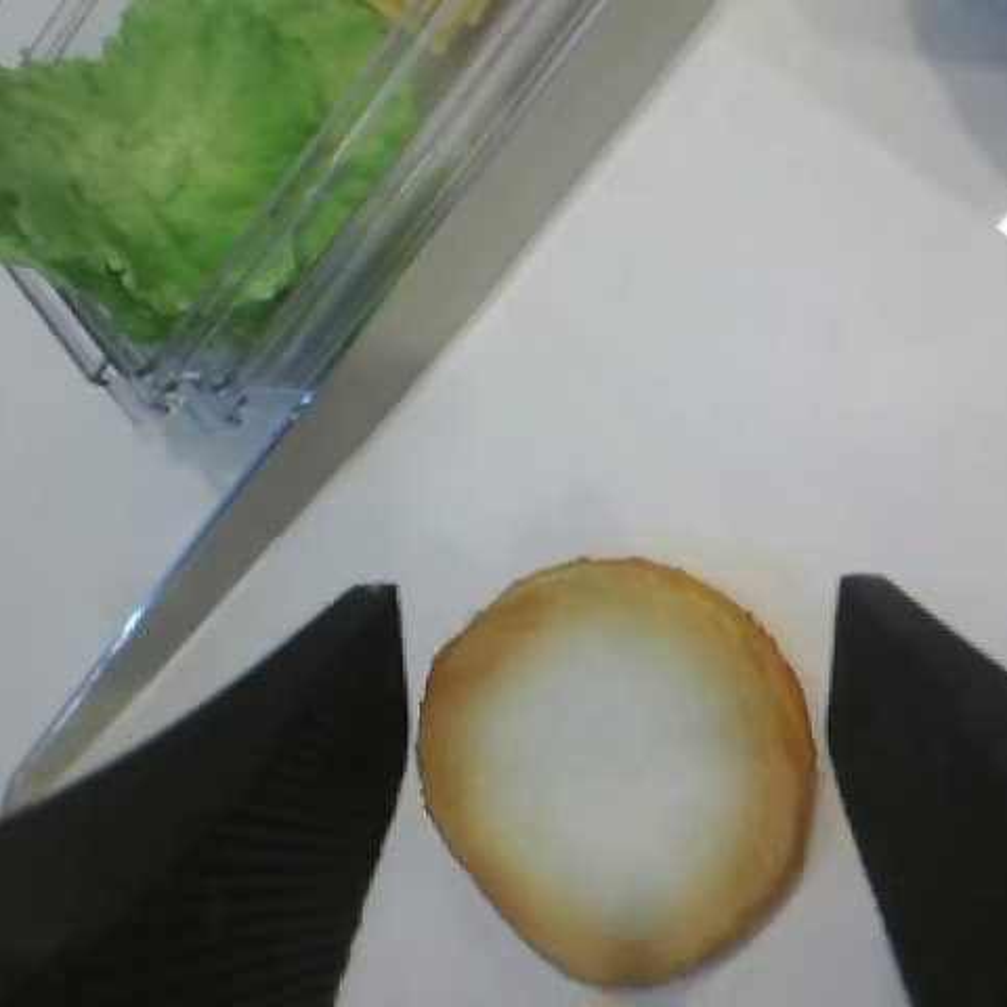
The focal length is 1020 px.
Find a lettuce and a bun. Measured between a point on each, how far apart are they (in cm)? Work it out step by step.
Lettuce: pixel (160, 150), depth ≈ 26.0 cm
Bun: pixel (615, 766), depth ≈ 24.3 cm
Gap in the image plane ≈ 18.8 cm
Depth gap = 26.0 - 24.3 = 1.7 cm
Straight-line distance = √(gap in the image plane² + depth gap²) = √(18.8² + 1.7²) = 18.9 cm
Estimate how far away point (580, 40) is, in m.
0.250
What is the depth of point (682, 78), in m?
0.270
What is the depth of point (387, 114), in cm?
24.5
